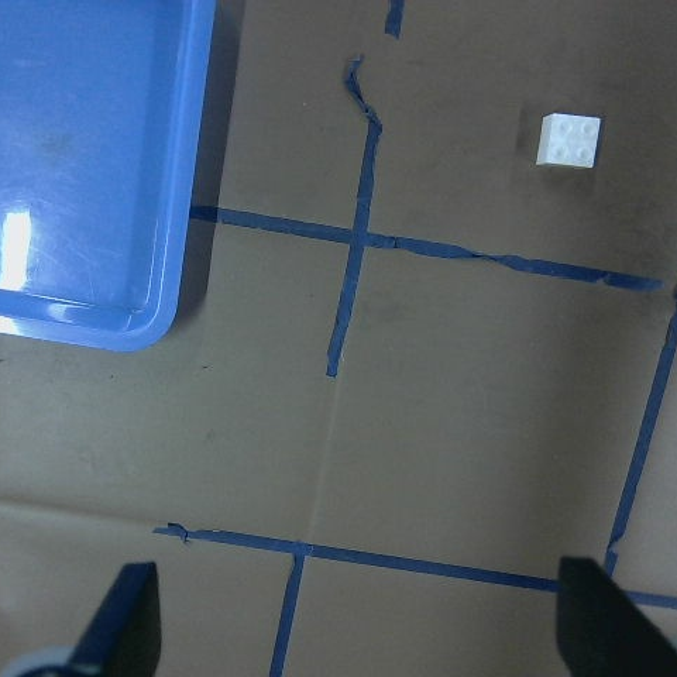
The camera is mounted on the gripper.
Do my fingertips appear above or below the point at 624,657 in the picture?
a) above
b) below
a
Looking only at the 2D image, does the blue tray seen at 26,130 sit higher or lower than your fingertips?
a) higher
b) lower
a
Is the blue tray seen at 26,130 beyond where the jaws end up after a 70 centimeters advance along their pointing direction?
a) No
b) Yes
a
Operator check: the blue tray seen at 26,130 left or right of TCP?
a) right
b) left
b
